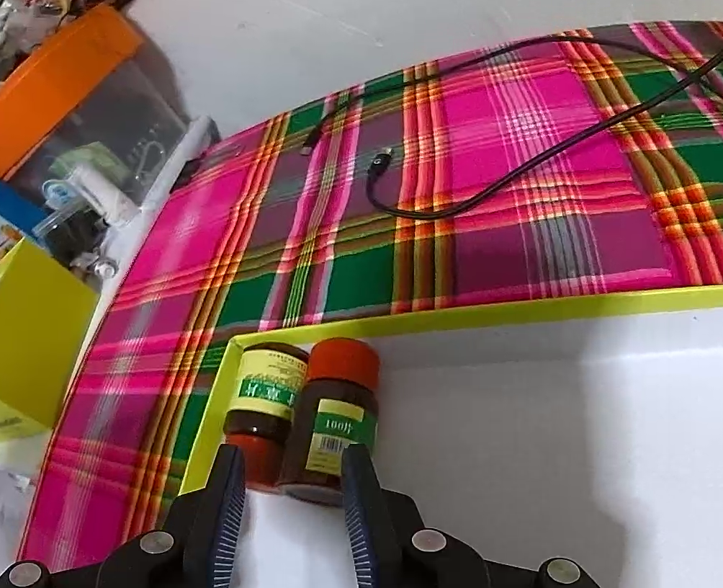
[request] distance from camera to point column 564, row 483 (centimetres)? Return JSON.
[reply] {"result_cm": 12.3}
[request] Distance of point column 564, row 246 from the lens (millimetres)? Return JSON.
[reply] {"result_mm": 179}
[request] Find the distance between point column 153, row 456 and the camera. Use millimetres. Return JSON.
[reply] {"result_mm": 211}
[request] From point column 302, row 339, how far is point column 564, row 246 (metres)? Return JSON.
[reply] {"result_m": 0.119}
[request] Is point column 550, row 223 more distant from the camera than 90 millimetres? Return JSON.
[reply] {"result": true}
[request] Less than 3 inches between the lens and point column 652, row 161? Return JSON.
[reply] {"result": false}
